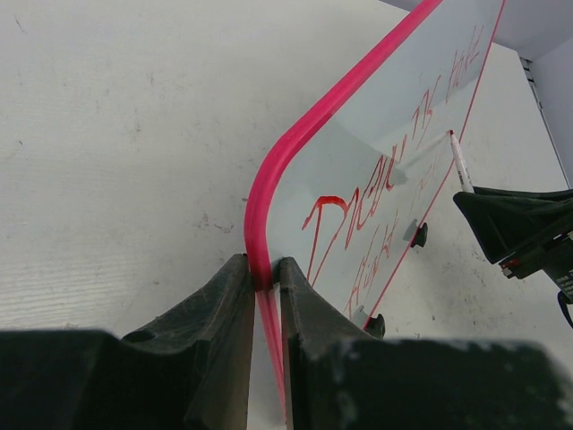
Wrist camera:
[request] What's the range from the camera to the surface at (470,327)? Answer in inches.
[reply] It's 19.9 in away.
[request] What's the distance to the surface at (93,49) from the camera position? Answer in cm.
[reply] I'd say 36.7 cm.
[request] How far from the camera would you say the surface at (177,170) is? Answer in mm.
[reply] Roughly 371 mm.
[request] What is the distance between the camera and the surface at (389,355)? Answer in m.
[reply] Depth: 0.033 m.
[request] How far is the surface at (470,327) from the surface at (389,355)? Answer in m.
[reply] It's about 0.544 m.
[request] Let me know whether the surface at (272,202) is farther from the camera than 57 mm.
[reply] Yes.
